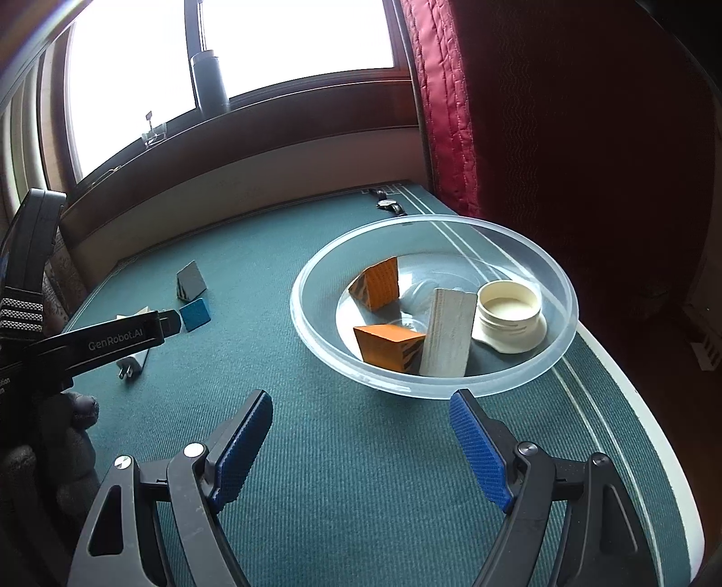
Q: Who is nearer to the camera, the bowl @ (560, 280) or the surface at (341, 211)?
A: the bowl @ (560, 280)
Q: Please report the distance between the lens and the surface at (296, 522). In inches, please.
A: 4.5 in
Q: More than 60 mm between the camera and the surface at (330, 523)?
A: yes
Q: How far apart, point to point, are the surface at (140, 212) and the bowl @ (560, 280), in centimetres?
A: 79.1 cm
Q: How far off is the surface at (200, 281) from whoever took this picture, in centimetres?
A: 30.1 cm
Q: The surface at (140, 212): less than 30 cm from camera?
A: no
